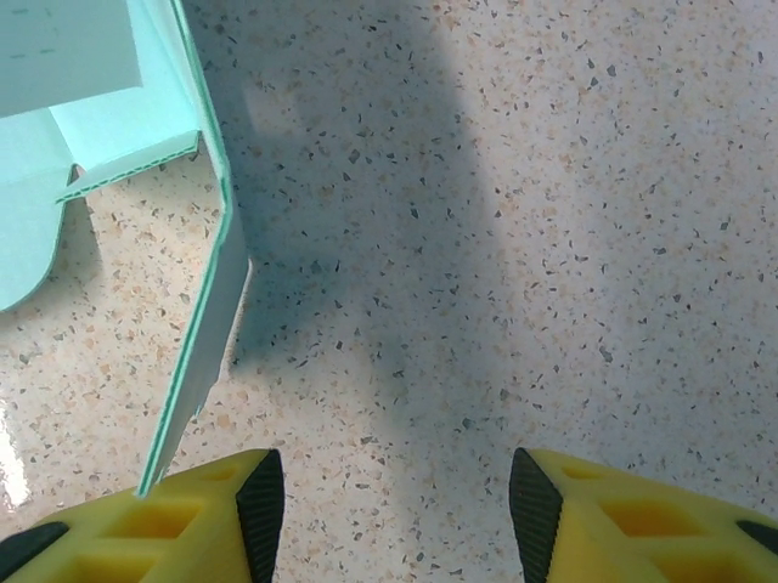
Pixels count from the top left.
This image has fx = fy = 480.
Measured at the fingertips, my distance to the paper box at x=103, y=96 is 0.141 m.
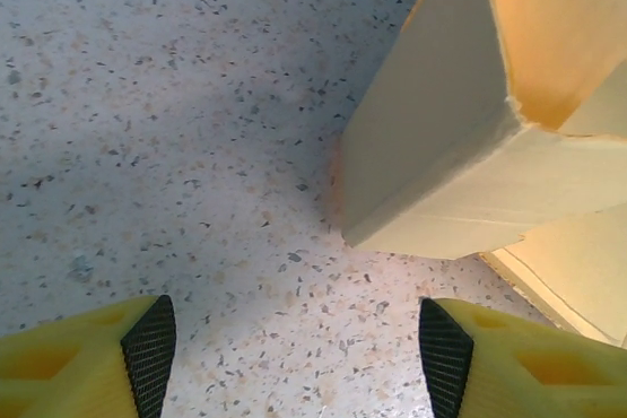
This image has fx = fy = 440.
Measured at the fingertips, my distance to the paper box at x=501, y=122 is 0.056 m.
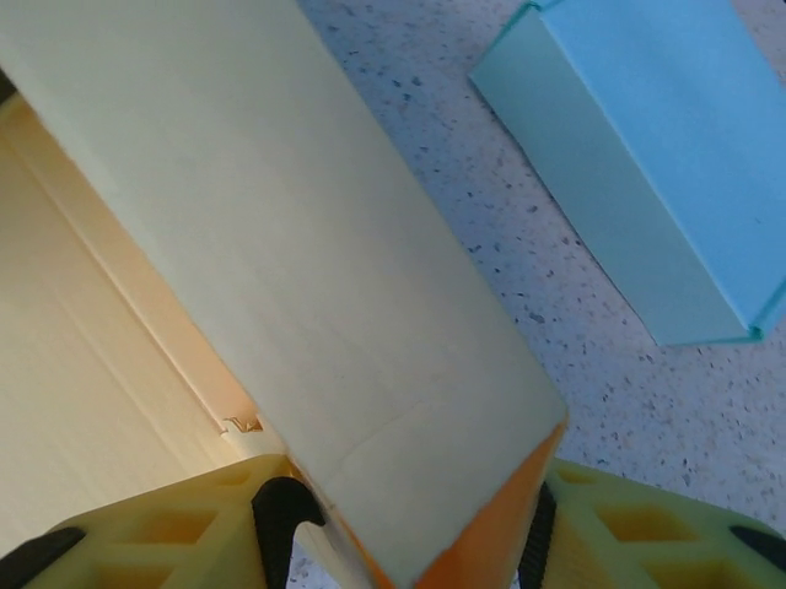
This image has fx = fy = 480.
Measured at the fingertips, my distance to the blue box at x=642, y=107 is 0.163 m.
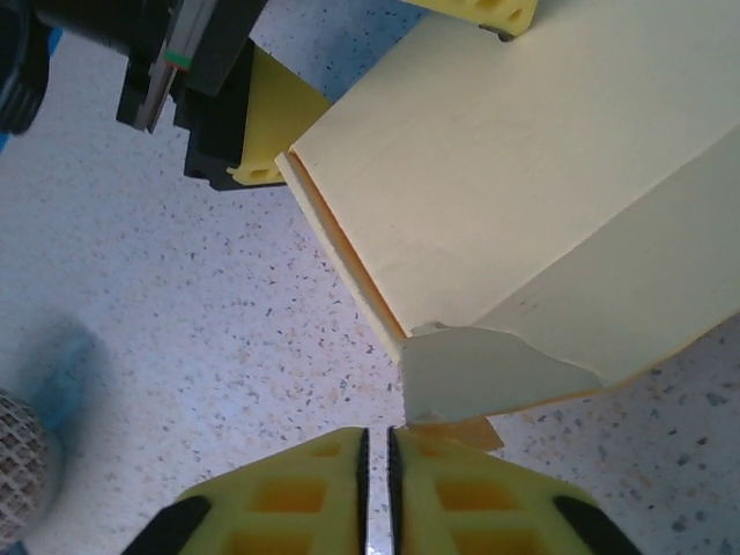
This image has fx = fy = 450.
Measured at the fingertips, my distance to the paper box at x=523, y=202 is 0.073 m.
